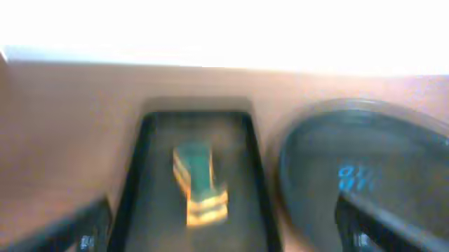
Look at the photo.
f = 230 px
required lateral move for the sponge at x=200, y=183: left
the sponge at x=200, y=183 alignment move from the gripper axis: 0.032 m to the left; 0.127 m down
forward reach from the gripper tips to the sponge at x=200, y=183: 0.165 m
